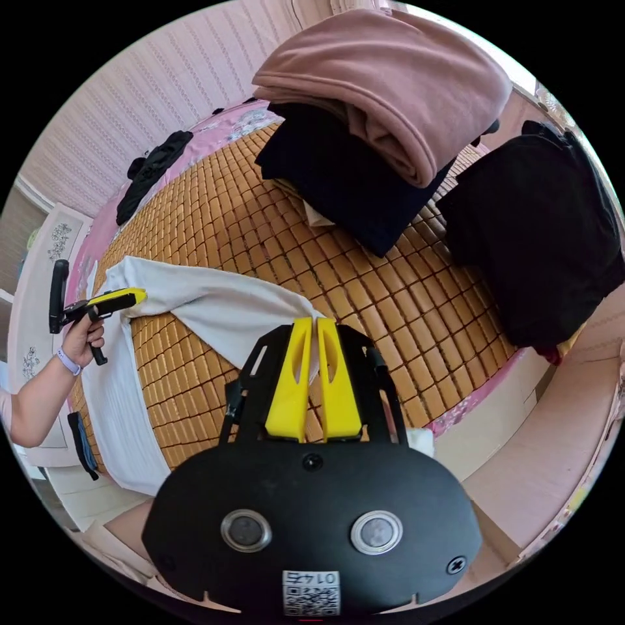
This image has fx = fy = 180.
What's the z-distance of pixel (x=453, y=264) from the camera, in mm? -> 203 millimetres.
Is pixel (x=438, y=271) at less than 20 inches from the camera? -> Yes.
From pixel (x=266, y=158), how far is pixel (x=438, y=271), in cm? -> 28 centimetres.
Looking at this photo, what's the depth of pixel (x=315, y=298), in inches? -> 9 inches.
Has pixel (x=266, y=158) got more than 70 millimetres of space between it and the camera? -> Yes.
